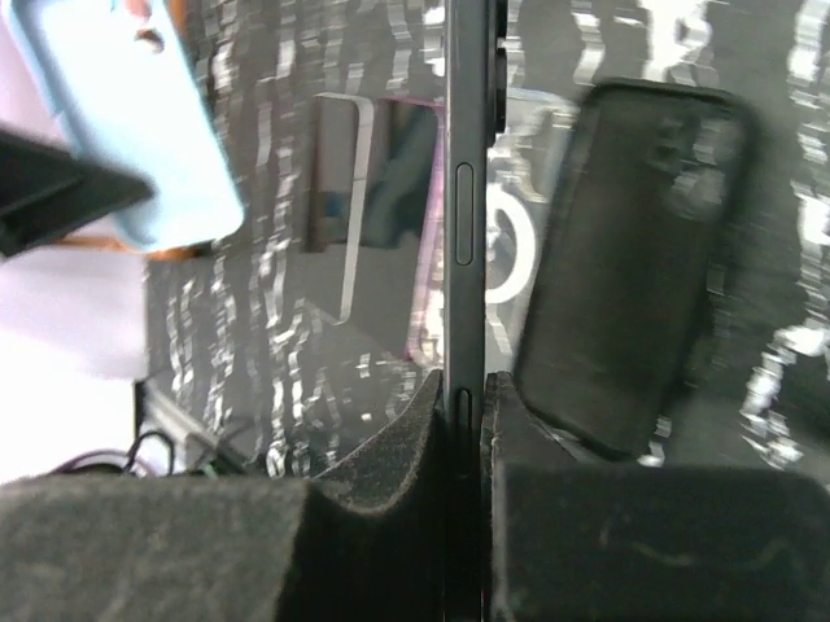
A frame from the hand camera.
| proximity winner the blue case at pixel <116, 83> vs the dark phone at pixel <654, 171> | dark phone |
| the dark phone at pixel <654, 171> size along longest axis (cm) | 15.0 |
